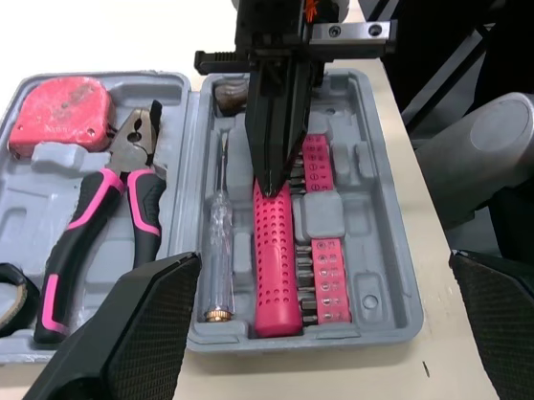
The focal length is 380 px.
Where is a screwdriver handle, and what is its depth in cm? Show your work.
Position in the image: (101, 188)
Endpoints: (40, 342), (107, 169)
Size in pixels = √((107 − 40)² + (342 − 169)²) = 186 px
Real size ≈ 10.1 cm
Depth = focal length × real size ÷ size in pixels = 380 × 10.1 ÷ 186 = 20.6 cm
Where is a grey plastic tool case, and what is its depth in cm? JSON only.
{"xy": [35, 190], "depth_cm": 22.3}
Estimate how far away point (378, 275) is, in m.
0.195
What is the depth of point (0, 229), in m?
0.207
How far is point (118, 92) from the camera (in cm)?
26.6
